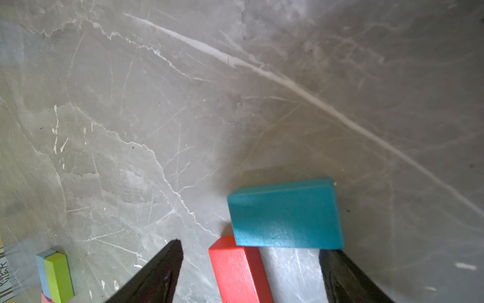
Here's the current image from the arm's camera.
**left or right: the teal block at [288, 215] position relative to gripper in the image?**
right

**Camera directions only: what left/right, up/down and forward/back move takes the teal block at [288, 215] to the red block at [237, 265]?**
left: 2.7 centimetres, down: 3.5 centimetres, forward: 1.8 centimetres

